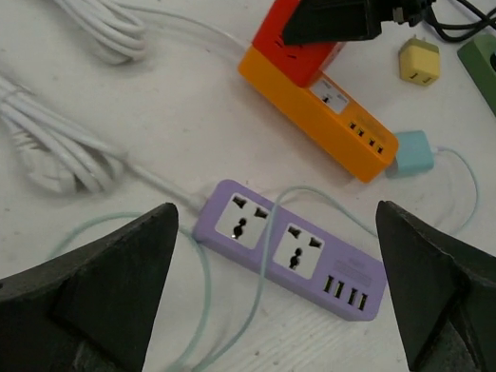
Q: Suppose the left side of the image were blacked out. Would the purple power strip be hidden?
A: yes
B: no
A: B
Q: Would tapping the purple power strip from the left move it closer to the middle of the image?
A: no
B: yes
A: A
